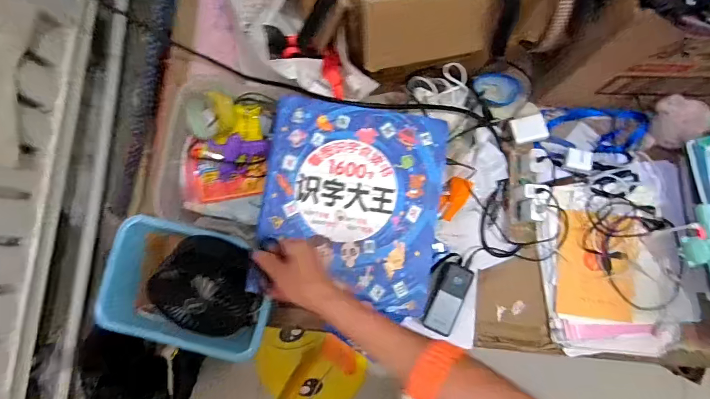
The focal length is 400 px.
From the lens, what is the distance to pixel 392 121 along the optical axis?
643 mm

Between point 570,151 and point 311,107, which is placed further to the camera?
point 570,151

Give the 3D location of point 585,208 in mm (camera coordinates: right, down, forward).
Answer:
(449, 18, 773)

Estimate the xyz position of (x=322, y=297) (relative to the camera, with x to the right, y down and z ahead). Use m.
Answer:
(-0.036, 0.108, 0.437)

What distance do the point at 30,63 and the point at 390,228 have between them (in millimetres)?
842

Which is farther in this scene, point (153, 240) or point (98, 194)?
point (98, 194)

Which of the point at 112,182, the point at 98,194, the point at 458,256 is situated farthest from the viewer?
the point at 112,182

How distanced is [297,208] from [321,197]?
40mm

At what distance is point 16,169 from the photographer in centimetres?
81.9

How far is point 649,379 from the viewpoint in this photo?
57.51 inches

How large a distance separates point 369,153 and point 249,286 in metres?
0.296

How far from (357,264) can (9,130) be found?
2.477 ft

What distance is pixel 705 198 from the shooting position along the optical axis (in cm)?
72.6

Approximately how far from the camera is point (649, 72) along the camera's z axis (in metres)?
0.669

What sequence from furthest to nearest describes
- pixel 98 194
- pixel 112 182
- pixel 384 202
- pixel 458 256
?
1. pixel 112 182
2. pixel 98 194
3. pixel 458 256
4. pixel 384 202

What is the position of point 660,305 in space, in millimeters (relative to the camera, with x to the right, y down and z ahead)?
(590, 205, 766)

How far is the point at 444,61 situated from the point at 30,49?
858 millimetres

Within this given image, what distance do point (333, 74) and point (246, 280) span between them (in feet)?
1.217

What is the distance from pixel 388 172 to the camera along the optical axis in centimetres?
63.4

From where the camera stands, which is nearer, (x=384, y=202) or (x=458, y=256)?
(x=384, y=202)

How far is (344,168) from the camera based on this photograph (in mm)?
634

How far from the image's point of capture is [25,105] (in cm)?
83.3

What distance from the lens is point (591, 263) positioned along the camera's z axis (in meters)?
0.766
